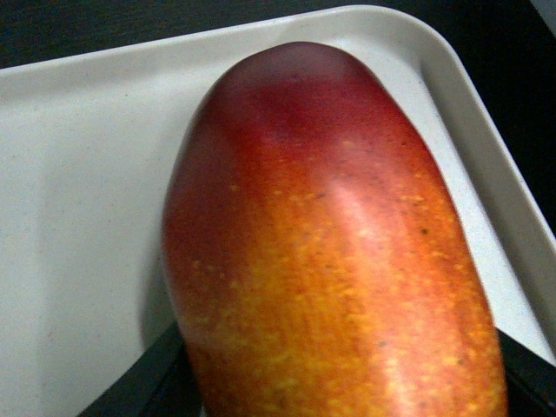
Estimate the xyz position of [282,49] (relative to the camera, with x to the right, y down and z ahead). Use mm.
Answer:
(-1, -39, 81)

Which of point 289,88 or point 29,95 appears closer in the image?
point 289,88

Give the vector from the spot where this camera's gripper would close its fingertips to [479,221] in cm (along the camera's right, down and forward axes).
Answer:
(5.5, -2.1, 1.4)

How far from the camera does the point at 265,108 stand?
6.5cm

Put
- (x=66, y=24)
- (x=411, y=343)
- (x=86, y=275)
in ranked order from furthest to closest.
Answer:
1. (x=66, y=24)
2. (x=86, y=275)
3. (x=411, y=343)

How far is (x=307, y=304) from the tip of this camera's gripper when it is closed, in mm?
48

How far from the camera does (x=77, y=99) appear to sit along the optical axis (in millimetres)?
129

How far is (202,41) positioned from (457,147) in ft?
0.33

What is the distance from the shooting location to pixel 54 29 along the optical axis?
0.14 meters

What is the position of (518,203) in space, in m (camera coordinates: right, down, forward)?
(0.070, -0.004, 0.105)

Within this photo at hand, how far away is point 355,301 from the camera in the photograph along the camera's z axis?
0.06 meters

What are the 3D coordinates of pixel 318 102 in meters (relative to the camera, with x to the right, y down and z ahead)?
(0.006, -0.021, 0.065)

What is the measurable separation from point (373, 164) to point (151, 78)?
4.17 inches

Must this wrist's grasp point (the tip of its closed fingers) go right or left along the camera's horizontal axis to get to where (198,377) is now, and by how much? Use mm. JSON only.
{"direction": "left", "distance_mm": 25}

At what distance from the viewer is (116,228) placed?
116mm

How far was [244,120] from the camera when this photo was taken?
65mm

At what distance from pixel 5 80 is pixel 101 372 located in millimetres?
106

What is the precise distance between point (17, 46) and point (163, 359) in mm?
143

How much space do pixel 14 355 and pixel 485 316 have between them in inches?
4.92

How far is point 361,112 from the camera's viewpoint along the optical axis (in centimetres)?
6.4

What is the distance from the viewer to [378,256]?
56 millimetres

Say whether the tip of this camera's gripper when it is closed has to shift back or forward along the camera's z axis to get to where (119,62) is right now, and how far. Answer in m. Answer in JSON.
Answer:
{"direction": "forward", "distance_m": 0.027}

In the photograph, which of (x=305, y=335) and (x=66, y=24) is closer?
(x=305, y=335)

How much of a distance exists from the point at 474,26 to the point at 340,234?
0.13 m

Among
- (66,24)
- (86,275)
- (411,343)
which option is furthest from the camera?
(66,24)

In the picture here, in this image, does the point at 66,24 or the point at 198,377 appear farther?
the point at 66,24

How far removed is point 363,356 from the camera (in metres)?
0.05
